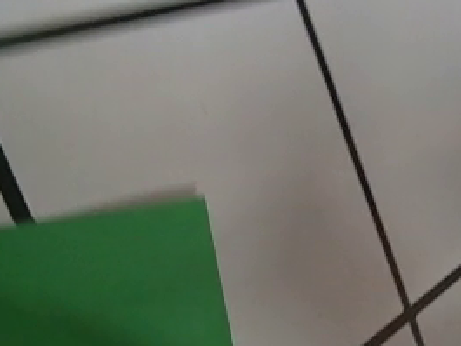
1. What's the z-distance of pixel (342, 324) from the camera?
18 centimetres
2. Guess how far pixel (293, 126) is from the lens.
18 centimetres
3. Find the real distance, not the image one, between pixel (195, 336) and pixel (334, 124).
8 centimetres
